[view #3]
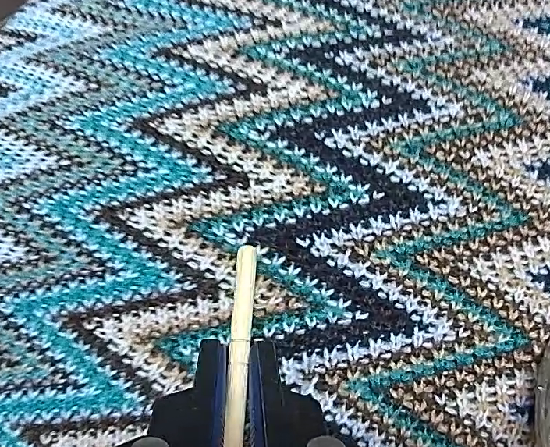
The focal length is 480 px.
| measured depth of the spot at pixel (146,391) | 133 millimeters |
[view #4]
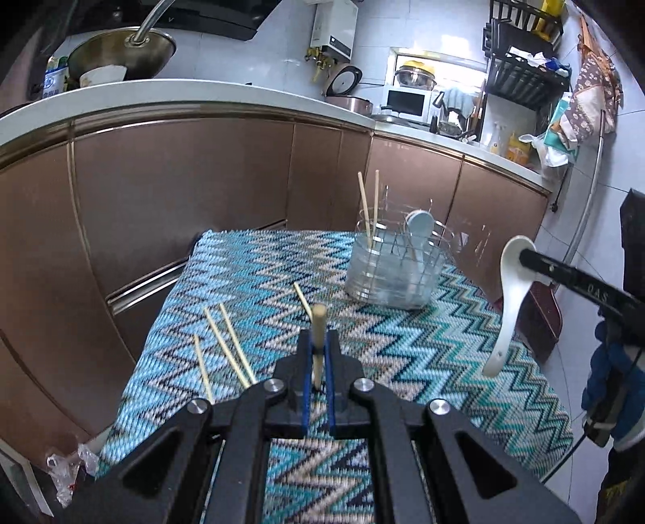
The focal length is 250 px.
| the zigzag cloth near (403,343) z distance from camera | 321 millimeters |
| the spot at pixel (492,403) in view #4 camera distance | 228 millimeters |
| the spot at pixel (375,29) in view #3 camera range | 188 millimeters |
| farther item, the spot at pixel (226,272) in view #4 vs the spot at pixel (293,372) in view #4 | the spot at pixel (226,272) in view #4 |
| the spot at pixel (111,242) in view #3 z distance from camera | 156 millimeters |
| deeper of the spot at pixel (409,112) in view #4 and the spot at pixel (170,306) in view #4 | the spot at pixel (409,112) in view #4 |
